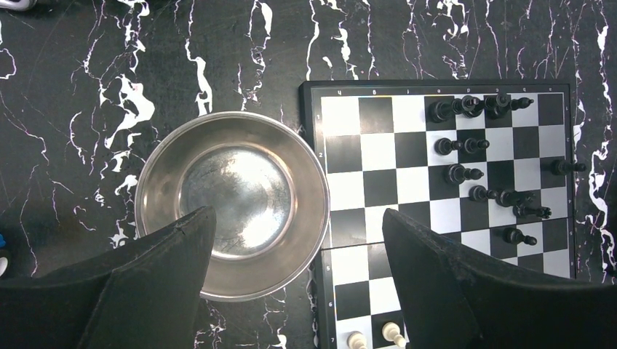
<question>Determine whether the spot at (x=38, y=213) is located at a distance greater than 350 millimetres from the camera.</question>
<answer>No</answer>
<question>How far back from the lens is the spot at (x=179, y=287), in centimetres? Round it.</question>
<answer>Approximately 11 centimetres</answer>
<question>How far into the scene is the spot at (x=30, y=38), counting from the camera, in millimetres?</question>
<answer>Approximately 233 millimetres</answer>
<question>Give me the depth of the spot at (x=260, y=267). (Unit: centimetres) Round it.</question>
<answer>Approximately 25 centimetres</answer>
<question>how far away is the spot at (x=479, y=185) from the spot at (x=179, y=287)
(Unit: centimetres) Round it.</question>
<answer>Approximately 28 centimetres</answer>
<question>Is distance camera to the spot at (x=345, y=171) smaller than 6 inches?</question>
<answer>No</answer>
